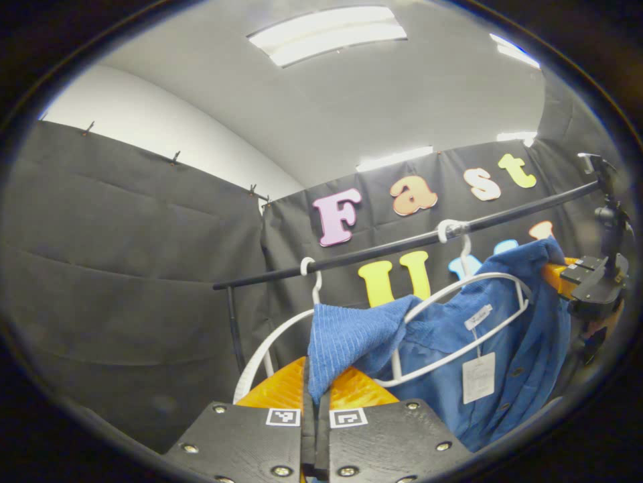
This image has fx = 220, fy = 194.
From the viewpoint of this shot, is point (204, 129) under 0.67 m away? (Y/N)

N

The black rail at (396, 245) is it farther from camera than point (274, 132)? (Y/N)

N

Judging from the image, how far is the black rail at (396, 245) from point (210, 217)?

106.8 cm

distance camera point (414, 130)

213.9 cm

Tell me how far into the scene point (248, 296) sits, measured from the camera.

106.6 cm

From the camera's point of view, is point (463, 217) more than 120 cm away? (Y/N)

N

